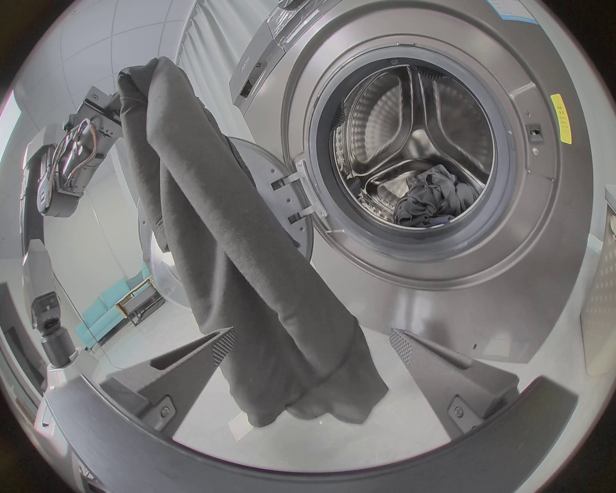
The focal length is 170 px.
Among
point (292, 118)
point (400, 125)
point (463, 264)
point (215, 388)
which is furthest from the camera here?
point (215, 388)

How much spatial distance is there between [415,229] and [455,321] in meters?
0.21

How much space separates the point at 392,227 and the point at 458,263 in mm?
156

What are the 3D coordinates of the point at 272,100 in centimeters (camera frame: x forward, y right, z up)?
(27.0, -7.4, 29.9)

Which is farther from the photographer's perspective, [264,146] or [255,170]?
[264,146]

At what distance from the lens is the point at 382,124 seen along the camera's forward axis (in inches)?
15.92

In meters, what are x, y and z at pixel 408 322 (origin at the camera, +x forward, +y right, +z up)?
(0.346, 0.241, -0.185)

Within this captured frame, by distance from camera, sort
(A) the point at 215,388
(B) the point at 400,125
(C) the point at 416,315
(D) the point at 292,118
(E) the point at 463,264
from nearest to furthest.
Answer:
(E) the point at 463,264
(D) the point at 292,118
(C) the point at 416,315
(B) the point at 400,125
(A) the point at 215,388

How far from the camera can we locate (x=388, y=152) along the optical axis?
44.3 centimetres

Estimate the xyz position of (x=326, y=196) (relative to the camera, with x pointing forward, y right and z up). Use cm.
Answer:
(33.4, 3.6, 10.2)

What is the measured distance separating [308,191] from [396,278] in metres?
0.26

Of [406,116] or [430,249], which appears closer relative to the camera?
[430,249]

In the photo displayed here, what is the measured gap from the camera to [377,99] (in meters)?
0.37

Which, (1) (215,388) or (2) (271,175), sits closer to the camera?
(2) (271,175)

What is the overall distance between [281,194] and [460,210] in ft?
1.17

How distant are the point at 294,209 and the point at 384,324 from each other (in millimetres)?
392

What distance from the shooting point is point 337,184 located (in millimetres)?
347

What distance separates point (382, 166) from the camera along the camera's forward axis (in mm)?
485

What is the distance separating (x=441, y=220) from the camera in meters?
0.26

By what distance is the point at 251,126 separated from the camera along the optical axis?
1.159ft

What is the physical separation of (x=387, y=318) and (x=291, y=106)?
538mm

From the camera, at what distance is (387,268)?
322 mm

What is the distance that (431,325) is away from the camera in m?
0.30
